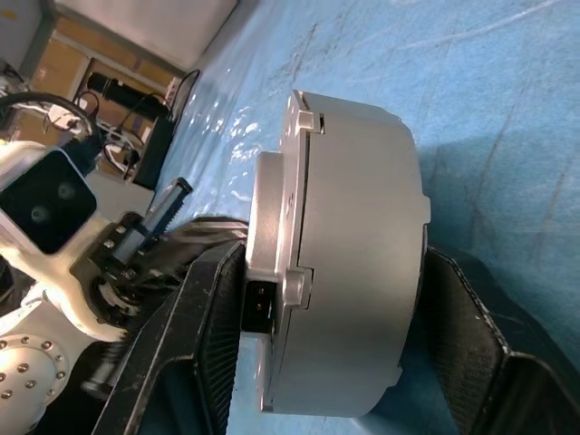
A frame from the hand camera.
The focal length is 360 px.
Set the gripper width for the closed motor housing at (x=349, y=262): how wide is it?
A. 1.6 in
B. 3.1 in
A
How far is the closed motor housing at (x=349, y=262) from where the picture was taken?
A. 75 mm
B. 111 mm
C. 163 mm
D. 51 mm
A
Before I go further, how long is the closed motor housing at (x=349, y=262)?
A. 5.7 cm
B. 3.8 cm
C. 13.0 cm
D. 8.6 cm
D
